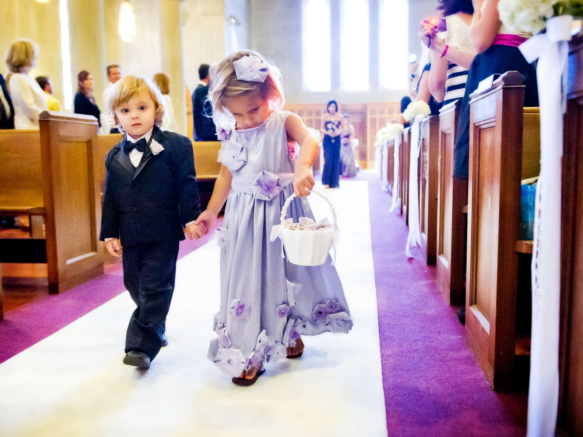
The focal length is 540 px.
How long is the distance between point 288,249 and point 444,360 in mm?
1007

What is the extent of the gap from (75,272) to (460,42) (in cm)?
300

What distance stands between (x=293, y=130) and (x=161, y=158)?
581 mm

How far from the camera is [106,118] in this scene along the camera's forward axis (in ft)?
7.56

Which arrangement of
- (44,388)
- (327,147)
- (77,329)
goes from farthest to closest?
1. (327,147)
2. (77,329)
3. (44,388)

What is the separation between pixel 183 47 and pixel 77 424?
983cm

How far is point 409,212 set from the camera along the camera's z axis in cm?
564

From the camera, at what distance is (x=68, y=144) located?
148 inches

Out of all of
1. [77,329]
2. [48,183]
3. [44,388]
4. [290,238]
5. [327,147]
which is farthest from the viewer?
[327,147]

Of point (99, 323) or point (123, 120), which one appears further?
point (99, 323)

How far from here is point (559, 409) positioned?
64.2 inches

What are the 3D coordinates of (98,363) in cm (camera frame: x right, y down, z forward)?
(-87, 65, 241)

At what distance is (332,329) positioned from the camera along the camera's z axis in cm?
232

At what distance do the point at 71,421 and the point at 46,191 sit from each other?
2.09 m

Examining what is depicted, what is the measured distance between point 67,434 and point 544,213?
165 cm

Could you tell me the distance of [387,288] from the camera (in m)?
3.58

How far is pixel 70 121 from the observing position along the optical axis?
376cm

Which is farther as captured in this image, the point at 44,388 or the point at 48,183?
the point at 48,183

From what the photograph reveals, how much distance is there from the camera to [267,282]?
221 cm

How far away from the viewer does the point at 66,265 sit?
145 inches

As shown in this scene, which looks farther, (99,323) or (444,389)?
(99,323)

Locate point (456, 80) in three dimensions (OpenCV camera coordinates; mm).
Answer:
(1068, -894, 3476)

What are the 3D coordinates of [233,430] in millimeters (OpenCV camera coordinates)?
(-194, 703, 1776)
